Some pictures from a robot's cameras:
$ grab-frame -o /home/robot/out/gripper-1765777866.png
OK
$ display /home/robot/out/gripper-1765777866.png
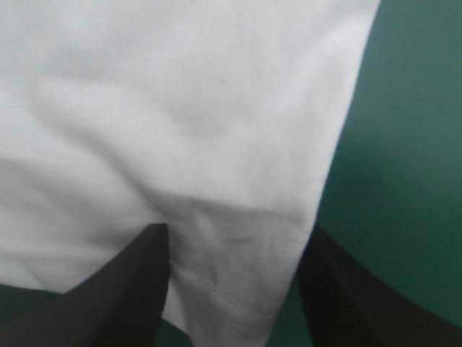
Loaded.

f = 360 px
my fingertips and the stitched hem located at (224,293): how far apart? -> Approximately 0.015 meters.
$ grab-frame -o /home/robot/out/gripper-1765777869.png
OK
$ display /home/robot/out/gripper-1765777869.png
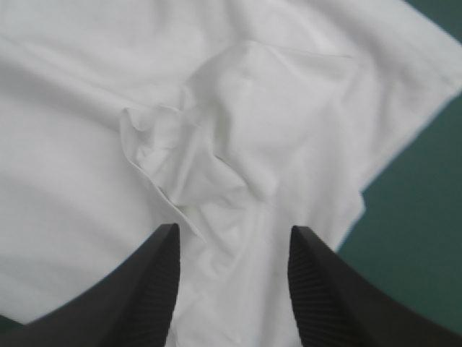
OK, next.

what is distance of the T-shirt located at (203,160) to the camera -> Approximately 0.250 meters.
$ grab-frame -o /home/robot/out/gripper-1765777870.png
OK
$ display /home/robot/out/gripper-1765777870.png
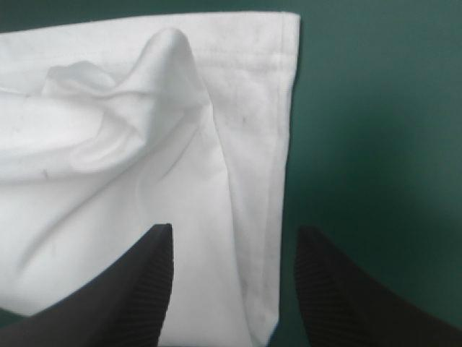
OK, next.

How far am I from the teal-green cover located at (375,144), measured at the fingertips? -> Approximately 0.073 meters.
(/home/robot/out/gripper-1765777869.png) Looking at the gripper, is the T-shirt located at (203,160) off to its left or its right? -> Left.
